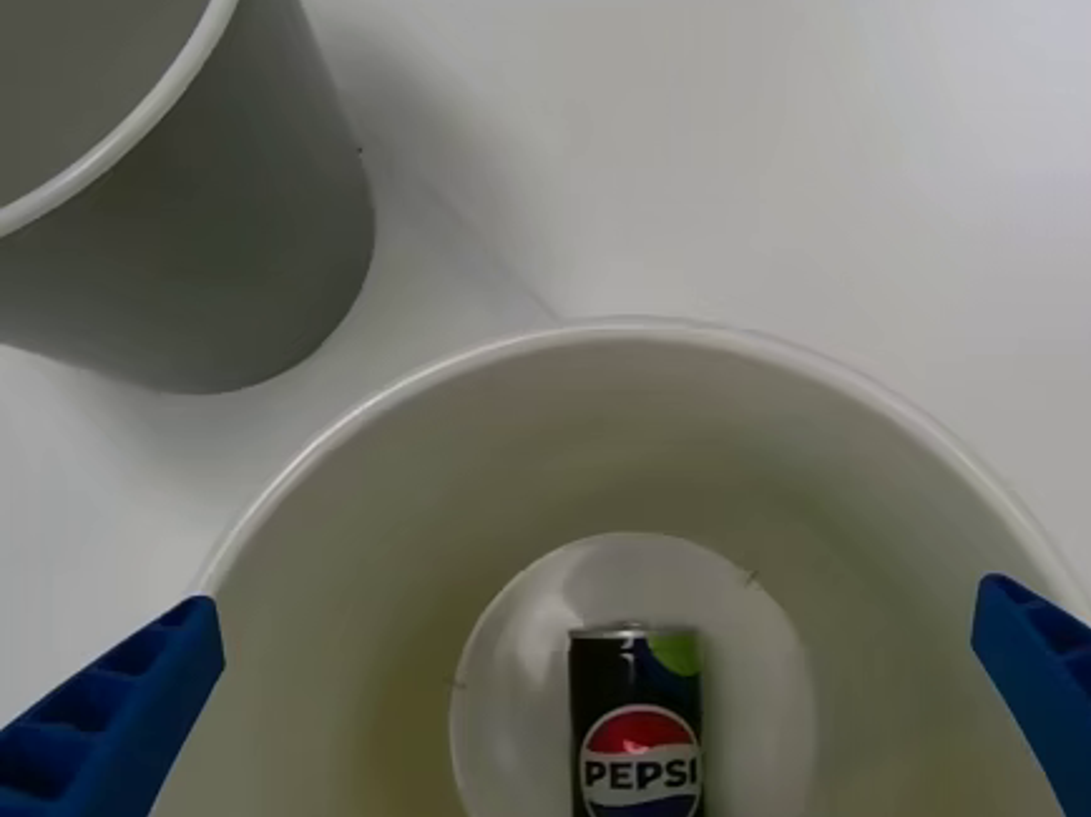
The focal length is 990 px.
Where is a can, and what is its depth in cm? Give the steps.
Pixel: (634, 712)
Edge pixels: (573, 779), (702, 776)
Apparent size = √((702 - 573)² + (779 - 776)²) = 129 px
Actual size ≈ 4.5 cm
Distance = focal length × actual size / apparent size = 990 × 4.5 / 129 = 34.5 cm
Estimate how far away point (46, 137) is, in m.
0.439
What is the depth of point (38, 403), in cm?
46.0
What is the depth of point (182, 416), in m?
0.457
